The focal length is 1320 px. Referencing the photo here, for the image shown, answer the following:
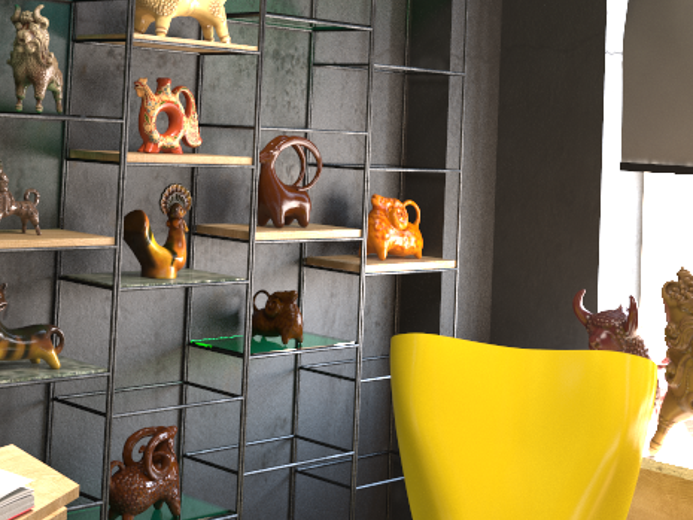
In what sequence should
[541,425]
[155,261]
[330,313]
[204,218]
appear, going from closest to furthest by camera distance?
1. [541,425]
2. [155,261]
3. [204,218]
4. [330,313]

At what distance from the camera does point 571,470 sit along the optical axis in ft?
10.8

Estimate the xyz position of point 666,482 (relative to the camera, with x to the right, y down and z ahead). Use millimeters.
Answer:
(871, 594, 3863)

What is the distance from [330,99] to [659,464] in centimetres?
156

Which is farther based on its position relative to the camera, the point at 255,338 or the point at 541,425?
the point at 255,338

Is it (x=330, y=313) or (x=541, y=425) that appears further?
(x=330, y=313)

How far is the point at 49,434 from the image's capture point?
3.77 metres

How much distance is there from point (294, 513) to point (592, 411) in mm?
1545

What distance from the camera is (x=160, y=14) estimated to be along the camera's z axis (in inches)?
143

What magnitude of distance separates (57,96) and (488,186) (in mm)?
1946

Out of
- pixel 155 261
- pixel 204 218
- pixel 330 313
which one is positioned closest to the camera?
pixel 155 261

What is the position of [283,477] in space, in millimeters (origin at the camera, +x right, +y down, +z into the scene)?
(-212, 705, 4506)

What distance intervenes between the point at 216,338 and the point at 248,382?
0.28 meters

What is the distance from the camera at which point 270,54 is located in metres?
4.26

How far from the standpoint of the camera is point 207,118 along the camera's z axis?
4087 mm

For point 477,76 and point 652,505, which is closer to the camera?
point 652,505

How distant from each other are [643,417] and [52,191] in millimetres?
1661

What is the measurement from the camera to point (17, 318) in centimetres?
364

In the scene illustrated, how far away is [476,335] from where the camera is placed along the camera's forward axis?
4.92 meters

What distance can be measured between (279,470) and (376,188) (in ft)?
3.33

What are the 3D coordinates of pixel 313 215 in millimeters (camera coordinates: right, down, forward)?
(-110, -150, 4488)

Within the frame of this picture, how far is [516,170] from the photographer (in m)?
4.87

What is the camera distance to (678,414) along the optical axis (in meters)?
3.82
